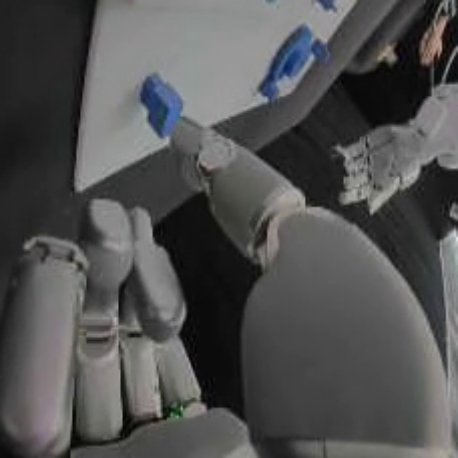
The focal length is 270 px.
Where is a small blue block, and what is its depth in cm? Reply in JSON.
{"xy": [159, 105], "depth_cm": 13.6}
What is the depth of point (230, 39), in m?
0.169
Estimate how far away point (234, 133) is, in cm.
36.4
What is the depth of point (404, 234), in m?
1.709
